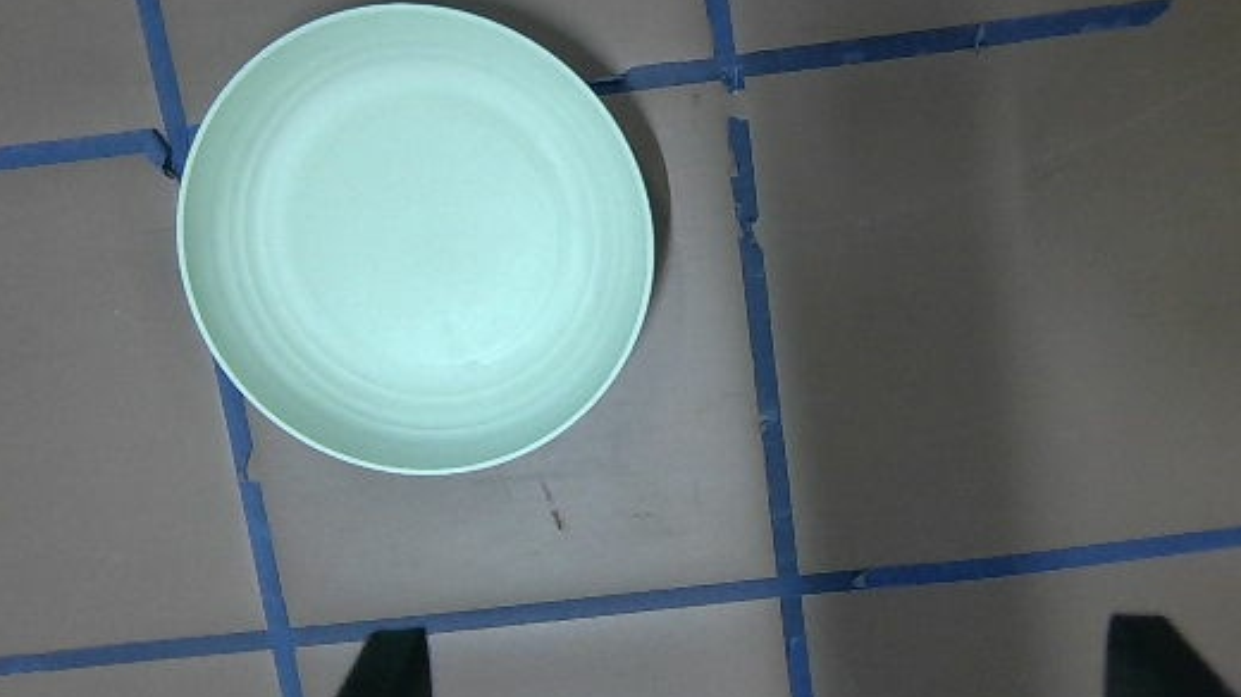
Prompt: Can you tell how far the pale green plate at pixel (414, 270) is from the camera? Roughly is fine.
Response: Around 48 cm

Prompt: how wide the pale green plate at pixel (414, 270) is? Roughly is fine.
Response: Around 20 cm

